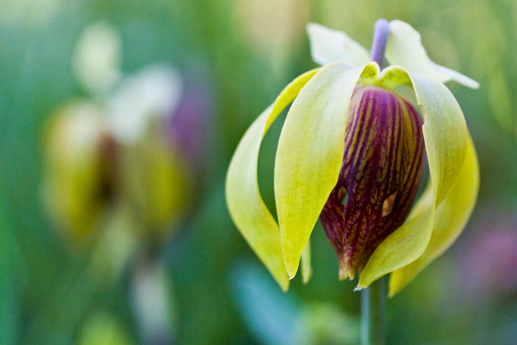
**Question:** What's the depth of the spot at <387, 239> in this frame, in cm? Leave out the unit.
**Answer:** 16.0

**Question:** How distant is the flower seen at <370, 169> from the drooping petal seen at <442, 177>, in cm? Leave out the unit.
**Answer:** 1.6

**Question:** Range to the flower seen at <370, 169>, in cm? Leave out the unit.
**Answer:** 16.1

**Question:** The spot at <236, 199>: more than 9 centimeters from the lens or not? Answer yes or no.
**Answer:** yes

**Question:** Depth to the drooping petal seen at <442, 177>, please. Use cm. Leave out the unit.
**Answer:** 15.0

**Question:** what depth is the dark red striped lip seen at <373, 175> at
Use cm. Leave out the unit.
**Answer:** 16.1

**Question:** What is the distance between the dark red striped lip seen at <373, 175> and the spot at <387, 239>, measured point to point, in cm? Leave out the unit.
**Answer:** 1.2

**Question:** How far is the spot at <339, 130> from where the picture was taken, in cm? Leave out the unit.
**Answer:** 14.6

